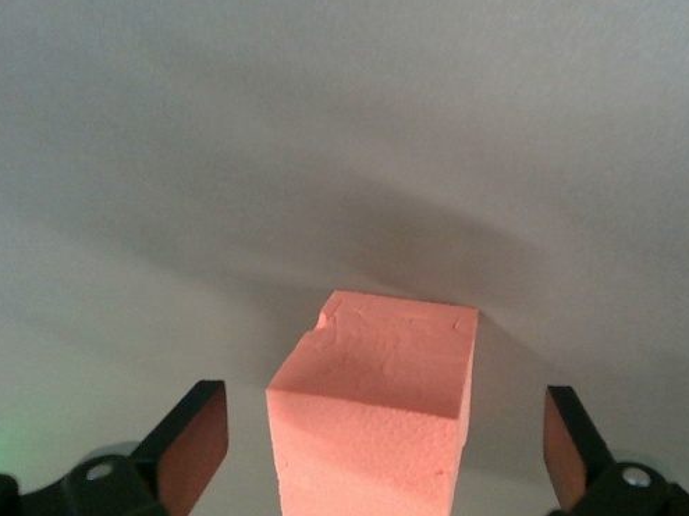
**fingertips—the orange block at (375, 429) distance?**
0.9 centimeters

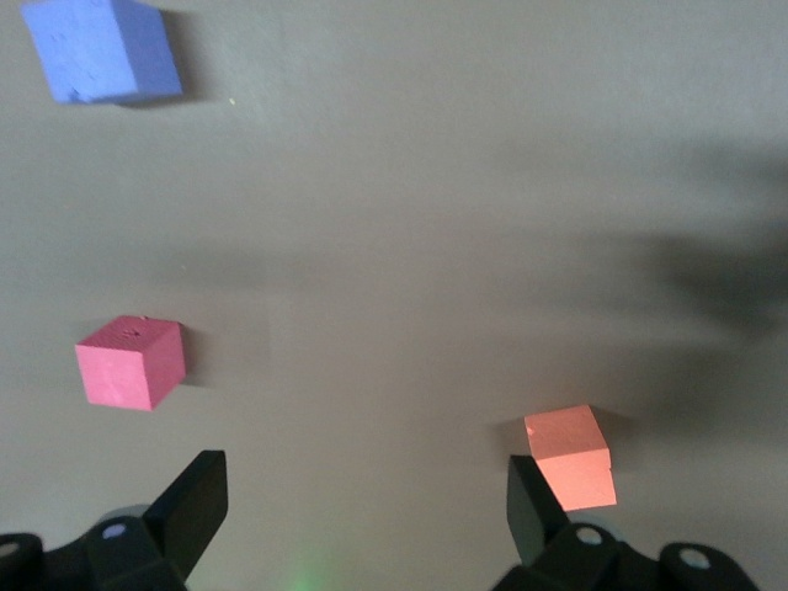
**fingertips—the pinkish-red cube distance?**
31.8 centimeters

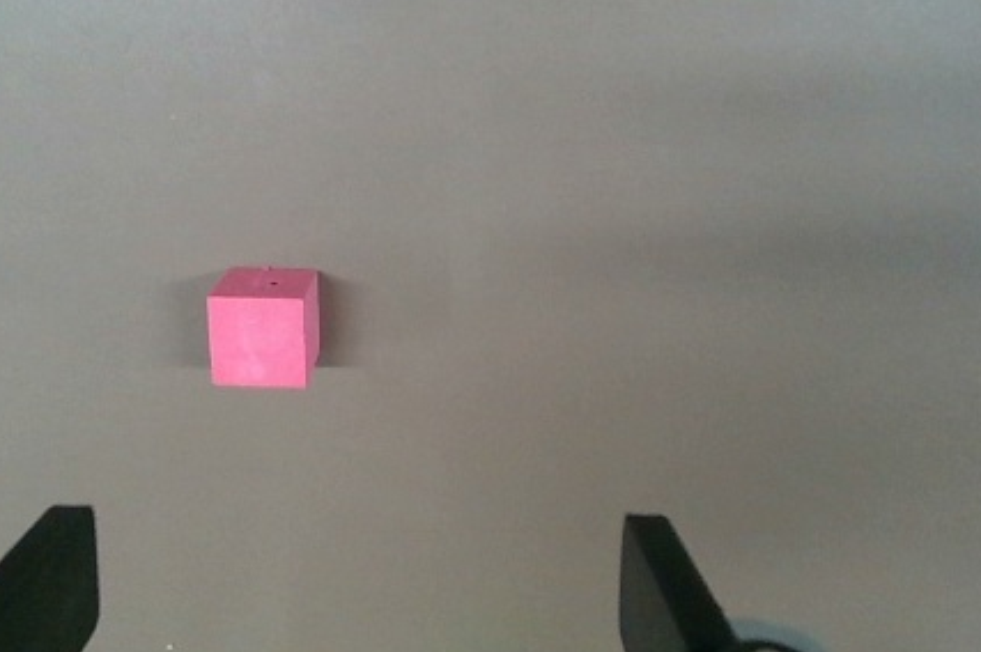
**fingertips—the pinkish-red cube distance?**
39.3 centimeters

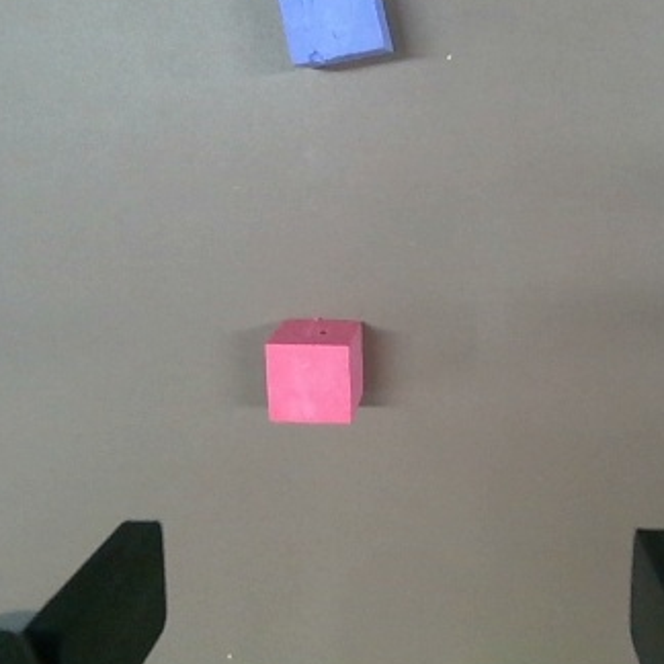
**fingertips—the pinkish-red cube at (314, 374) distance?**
40.4 centimeters

